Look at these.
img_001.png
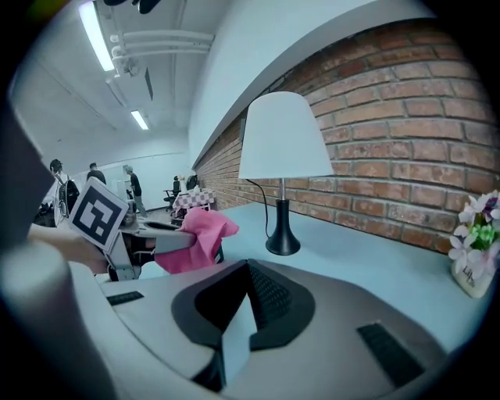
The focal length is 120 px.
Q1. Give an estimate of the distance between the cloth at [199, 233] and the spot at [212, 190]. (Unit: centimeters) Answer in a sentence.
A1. My estimate is 178.5 cm.

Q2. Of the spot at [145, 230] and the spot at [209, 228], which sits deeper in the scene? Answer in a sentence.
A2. The more distant is the spot at [209, 228].

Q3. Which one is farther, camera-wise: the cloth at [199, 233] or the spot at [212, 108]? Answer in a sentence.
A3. I'd go with the spot at [212, 108].

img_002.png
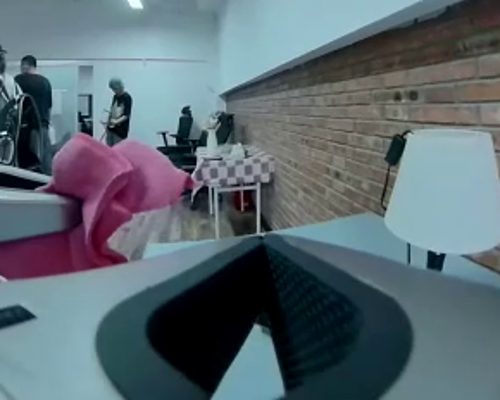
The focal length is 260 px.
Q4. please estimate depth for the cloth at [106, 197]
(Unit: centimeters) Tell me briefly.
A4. Around 17.3 cm.

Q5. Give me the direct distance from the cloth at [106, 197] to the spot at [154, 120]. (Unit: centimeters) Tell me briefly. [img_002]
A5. 450.0 cm

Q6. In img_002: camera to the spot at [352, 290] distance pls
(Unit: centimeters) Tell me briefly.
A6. Maybe 7.9 cm.

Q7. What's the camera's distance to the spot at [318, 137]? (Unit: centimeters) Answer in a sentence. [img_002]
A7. It's roughly 129.5 cm from the lens.

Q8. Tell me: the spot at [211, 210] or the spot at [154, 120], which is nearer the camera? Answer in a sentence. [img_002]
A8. The spot at [211, 210] is closest.

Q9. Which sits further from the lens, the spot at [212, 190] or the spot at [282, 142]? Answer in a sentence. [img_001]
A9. I'd go with the spot at [212, 190].

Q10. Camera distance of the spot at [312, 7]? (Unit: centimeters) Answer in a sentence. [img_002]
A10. The spot at [312, 7] sits about 85.4 cm away.

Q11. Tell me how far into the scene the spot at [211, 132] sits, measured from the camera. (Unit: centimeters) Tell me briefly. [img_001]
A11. 107.6 cm, roughly.

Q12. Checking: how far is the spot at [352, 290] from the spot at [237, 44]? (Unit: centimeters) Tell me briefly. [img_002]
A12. ~287.8 cm

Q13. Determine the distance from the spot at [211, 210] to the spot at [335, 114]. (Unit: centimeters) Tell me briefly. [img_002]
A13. Estimated: 193.9 cm.

